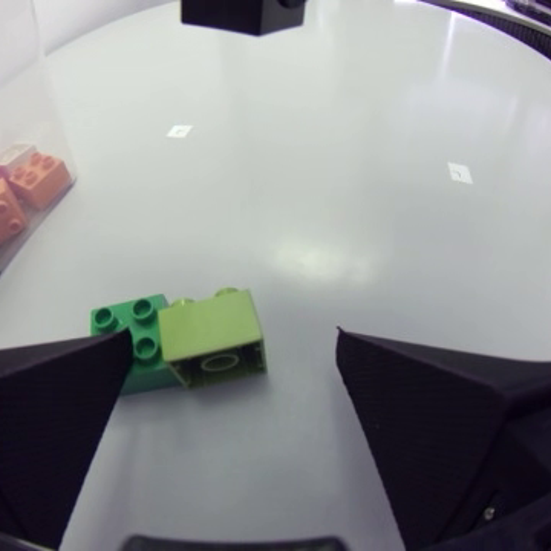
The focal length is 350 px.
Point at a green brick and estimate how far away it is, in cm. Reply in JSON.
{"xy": [208, 328], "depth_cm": 10.2}
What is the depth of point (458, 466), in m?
0.042
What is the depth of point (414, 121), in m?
0.222
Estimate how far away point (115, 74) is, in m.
0.354
